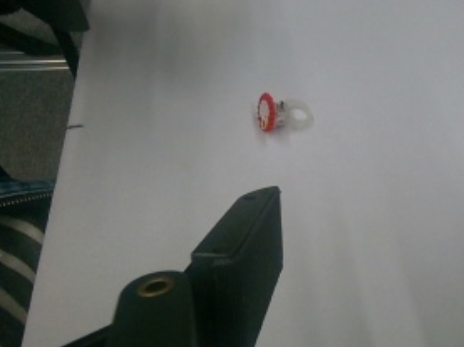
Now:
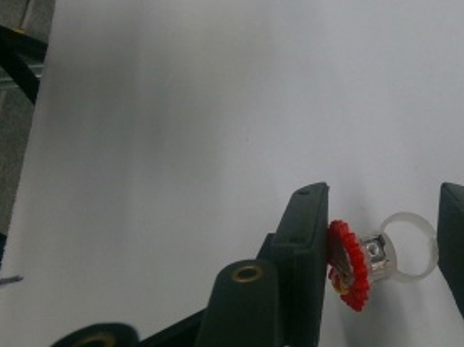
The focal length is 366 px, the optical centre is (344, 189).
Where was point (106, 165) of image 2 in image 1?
[133, 70]
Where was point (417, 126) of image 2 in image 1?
[329, 64]
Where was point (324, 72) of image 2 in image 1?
[274, 31]
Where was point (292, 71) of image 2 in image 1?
[254, 28]
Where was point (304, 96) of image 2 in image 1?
[261, 43]
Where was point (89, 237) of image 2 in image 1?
[124, 106]
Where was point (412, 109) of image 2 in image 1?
[327, 55]
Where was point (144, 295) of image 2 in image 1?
[159, 136]
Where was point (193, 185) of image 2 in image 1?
[189, 84]
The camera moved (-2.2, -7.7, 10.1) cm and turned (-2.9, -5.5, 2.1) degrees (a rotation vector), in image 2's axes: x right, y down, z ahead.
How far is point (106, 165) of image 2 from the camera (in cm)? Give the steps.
In image 1: (133, 70)
Lens distortion: small
Without the rotation = (133, 70) rotated by (2.9, 5.5, -2.1) degrees = (170, 63)
Disparity in y = 63 − 165 = -102 px
Pixels from centre = 63 − 189 = -126 px
Depth = (focal length × move down − pixels from centre × move ahead) ÷ disparity = (366 × (-7.7) − (-126) × 10.1) ÷ (-102) = (-2818.2 − (-1272.6)) ÷ (-102) = -1545.6 ÷ (-102) = 15.2 cm
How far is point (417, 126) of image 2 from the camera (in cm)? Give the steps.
In image 1: (329, 64)
Lens distortion: small
Without the rotation = (329, 64) rotated by (2.9, 5.5, -2.1) degrees = (359, 43)
Disparity in y = 43 − 126 = -83 px
Pixels from centre = 43 − 189 = -146 px
Depth = (focal length × move down − pixels from centre × move ahead) ÷ disparity = (366 × (-7.7) − (-146) × 10.1) ÷ (-83) = (-2818.2 − (-1474.6)) ÷ (-83) = -1343.6 ÷ (-83) = 16.2 cm
